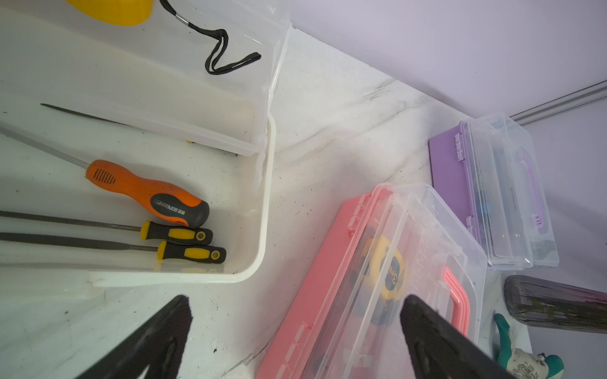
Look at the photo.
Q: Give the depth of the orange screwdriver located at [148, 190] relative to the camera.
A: Approximately 7.5 inches.
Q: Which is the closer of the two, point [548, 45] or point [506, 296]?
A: Point [548, 45].
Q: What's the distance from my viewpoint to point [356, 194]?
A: Approximately 13.7 inches.
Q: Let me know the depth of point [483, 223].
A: Approximately 14.9 inches.
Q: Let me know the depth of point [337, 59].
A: Approximately 15.3 inches.
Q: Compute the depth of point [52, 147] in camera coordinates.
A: Approximately 7.3 inches.
